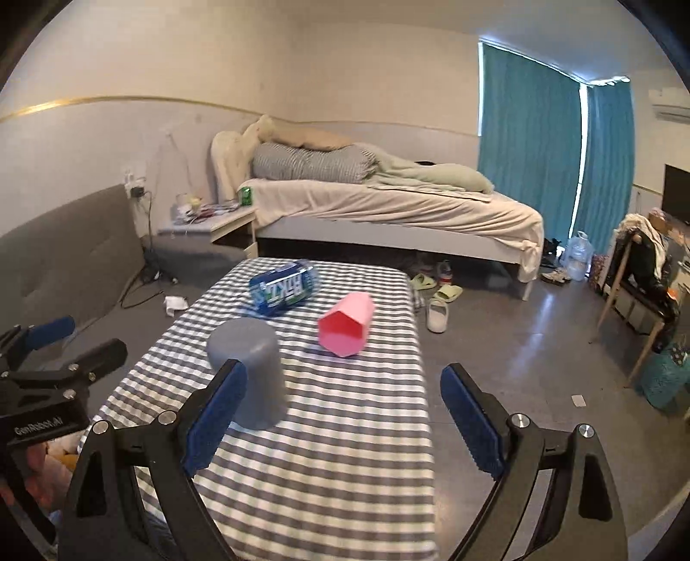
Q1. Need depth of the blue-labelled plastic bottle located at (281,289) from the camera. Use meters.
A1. Somewhere near 0.409 m.

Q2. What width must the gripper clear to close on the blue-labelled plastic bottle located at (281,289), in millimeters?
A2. I'd put it at 67 mm.

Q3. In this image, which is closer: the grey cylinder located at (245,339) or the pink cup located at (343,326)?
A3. the grey cylinder

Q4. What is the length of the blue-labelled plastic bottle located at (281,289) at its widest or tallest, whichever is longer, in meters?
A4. 0.118 m.

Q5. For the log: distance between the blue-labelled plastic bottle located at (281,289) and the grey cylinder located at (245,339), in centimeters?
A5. ~19.8 cm

